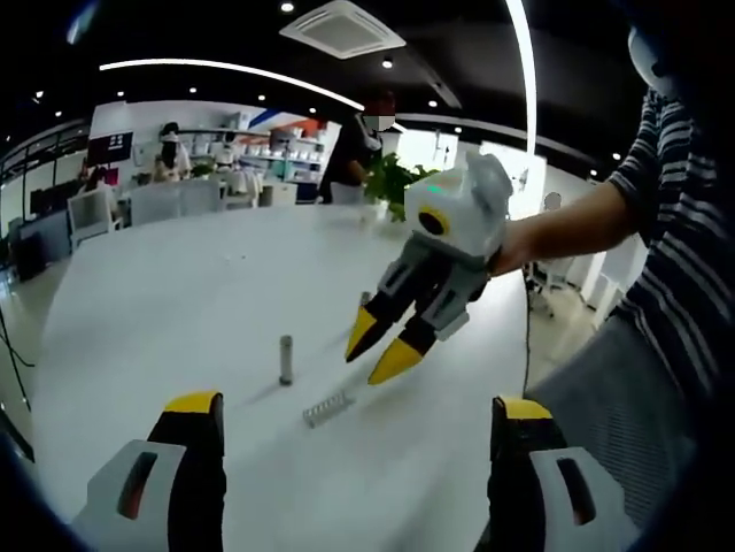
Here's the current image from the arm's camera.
From the camera, how far is the spot at pixel [473, 128]?
a: 4.16m b: 7.90m
=> a
Which is more close to camera, the spot at pixel [283, 147] or the spot at pixel [271, 122]?
a: the spot at pixel [283, 147] b: the spot at pixel [271, 122]
=> a
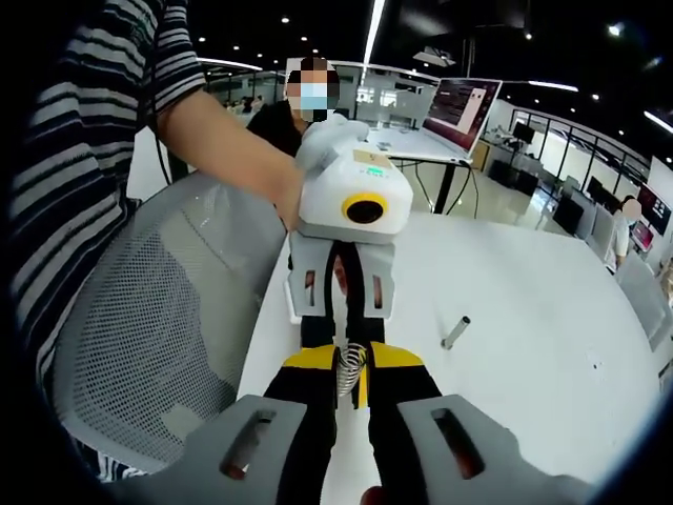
From the camera, how far is the spot at pixel [380, 121]?
a: 2.46m b: 4.53m c: 1.33m d: 8.36m
=> b
Which is more close to camera, the spot at pixel [286, 249] or the spot at pixel [380, 79]?
a: the spot at pixel [380, 79] b: the spot at pixel [286, 249]
=> b
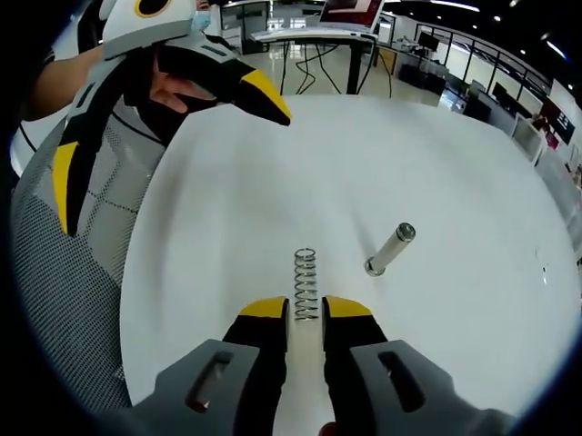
From the camera, how far is the spot at pixel [211, 246]?
a: 0.43m b: 0.15m c: 0.71m d: 0.25m
=> b
Which is more close to camera, the spot at pixel [260, 160] or the spot at pixel [187, 263]?
a: the spot at pixel [187, 263] b: the spot at pixel [260, 160]
=> a
